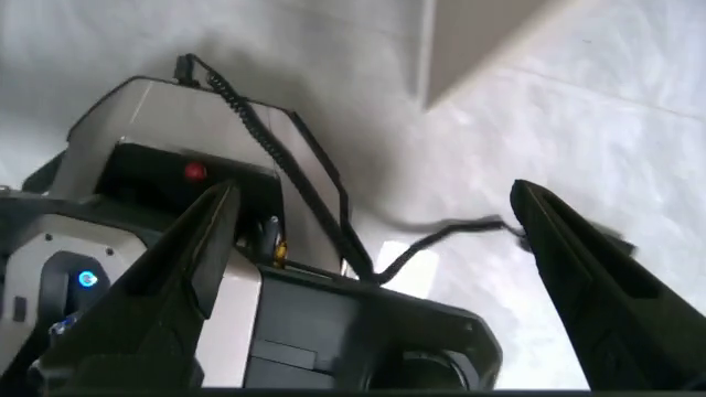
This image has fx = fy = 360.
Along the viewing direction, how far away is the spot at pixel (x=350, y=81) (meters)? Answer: approx. 0.769 m
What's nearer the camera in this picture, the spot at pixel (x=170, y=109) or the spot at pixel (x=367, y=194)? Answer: the spot at pixel (x=170, y=109)
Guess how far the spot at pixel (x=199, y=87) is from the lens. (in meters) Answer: approx. 0.540 m
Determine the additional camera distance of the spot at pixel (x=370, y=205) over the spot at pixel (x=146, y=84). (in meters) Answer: approx. 0.259 m
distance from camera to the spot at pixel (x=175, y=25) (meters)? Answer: approx. 0.779 m
